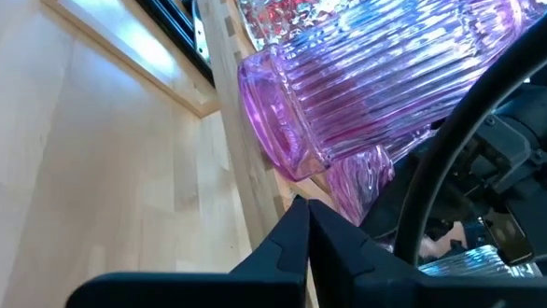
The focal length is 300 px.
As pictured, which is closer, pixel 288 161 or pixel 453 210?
pixel 288 161

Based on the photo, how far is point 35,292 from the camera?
17.7 cm

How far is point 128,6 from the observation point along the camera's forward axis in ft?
1.339

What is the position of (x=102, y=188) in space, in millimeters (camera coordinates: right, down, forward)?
(-143, 29, 253)

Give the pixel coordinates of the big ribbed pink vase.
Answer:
(386, 73)

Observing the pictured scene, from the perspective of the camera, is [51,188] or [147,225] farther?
[147,225]

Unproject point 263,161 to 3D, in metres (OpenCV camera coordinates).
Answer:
(-0.004, 0.003, 0.130)

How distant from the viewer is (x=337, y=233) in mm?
76

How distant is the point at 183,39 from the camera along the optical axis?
50.5 centimetres

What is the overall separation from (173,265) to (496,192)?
0.947 feet

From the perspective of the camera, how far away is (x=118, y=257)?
0.787ft

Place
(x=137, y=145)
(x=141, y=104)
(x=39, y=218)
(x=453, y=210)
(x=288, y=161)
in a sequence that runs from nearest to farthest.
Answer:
1. (x=288, y=161)
2. (x=39, y=218)
3. (x=453, y=210)
4. (x=137, y=145)
5. (x=141, y=104)

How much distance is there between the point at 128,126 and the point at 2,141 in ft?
0.411

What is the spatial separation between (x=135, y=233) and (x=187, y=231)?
0.255 feet

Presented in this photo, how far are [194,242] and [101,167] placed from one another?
0.442ft

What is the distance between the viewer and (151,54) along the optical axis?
417mm

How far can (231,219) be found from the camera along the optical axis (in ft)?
1.472

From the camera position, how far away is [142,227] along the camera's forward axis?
0.911 ft
